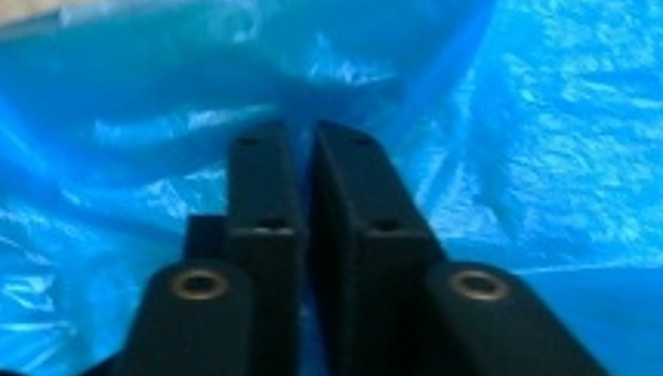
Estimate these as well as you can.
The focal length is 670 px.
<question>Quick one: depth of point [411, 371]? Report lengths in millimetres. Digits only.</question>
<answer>79</answer>
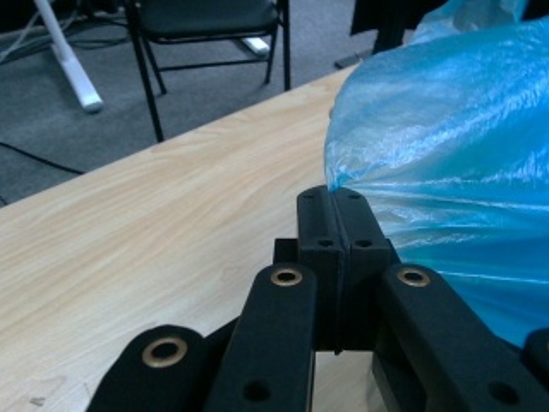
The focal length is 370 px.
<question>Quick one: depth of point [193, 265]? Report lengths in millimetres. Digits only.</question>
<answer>344</answer>
